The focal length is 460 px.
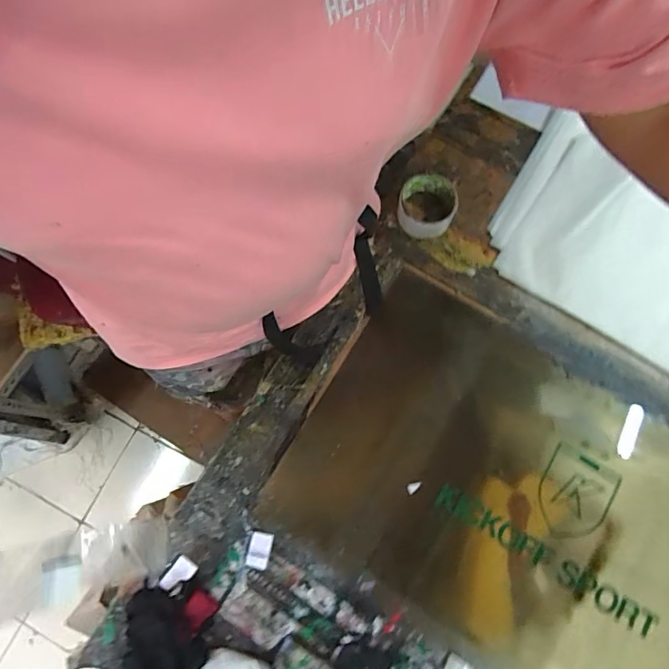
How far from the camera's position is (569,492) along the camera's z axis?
0.608 meters

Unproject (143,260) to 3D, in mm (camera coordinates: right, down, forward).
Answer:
(-123, -48, 296)

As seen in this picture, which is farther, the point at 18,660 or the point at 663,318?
the point at 18,660

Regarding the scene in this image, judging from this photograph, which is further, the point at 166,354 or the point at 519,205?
the point at 519,205

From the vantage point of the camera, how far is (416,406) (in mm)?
1235

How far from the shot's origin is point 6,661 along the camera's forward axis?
4.269 feet

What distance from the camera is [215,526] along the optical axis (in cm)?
59.8

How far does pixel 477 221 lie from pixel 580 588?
0.519m

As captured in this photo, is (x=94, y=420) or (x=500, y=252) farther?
(x=94, y=420)

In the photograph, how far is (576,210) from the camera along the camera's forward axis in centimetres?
66.6

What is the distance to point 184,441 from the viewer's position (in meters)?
1.373

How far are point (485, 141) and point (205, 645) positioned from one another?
0.813 metres

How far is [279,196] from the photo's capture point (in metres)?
0.310

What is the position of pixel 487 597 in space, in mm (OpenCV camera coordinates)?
(342, 590, 1023)

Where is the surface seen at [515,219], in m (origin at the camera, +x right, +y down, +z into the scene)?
(0.276, -0.175, 0.695)

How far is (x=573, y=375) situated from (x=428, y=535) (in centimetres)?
64.0

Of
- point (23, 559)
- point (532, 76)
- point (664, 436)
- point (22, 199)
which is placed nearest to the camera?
point (22, 199)

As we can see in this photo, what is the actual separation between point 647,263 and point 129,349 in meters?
0.724

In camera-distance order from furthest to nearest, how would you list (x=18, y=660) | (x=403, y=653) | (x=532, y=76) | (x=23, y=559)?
(x=18, y=660)
(x=403, y=653)
(x=23, y=559)
(x=532, y=76)

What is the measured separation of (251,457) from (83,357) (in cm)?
108.4

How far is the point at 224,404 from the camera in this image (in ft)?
2.725

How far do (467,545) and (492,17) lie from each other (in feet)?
3.570

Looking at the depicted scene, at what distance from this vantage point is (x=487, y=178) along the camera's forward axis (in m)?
0.712
